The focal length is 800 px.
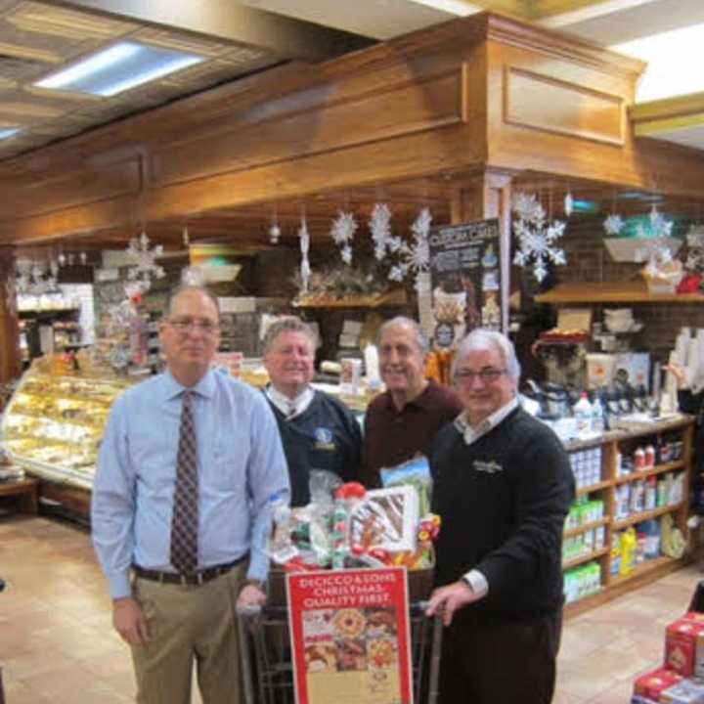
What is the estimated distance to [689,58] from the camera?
14.6 ft

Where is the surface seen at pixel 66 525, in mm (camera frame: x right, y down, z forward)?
(-2449, 1486, 6859)

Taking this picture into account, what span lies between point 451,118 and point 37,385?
5374 mm

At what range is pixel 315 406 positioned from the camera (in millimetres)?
3082

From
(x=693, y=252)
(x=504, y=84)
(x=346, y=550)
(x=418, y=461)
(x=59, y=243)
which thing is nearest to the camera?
(x=346, y=550)

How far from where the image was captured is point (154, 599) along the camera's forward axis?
2.44 meters

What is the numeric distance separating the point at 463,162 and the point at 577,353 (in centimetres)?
359

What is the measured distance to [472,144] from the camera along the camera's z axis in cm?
379

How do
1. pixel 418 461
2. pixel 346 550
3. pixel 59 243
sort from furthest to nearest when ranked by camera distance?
pixel 59 243
pixel 418 461
pixel 346 550

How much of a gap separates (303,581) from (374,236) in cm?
340

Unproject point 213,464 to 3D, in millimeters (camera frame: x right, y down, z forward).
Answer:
(-420, 343, 2434)

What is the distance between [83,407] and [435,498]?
5.39 metres

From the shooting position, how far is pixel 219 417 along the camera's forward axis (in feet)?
8.16

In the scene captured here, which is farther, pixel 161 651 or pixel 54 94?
pixel 54 94

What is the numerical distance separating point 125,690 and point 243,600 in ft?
6.83

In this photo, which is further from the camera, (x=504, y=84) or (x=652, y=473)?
(x=652, y=473)

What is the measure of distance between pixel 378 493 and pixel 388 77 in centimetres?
272

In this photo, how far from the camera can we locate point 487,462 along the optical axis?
7.21 ft

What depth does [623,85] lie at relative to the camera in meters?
4.55

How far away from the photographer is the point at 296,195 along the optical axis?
15.9 feet

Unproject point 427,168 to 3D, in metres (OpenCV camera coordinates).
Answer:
(0.38, -0.92, 4.00)

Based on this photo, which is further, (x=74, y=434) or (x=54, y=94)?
(x=74, y=434)

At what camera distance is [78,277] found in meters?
12.3
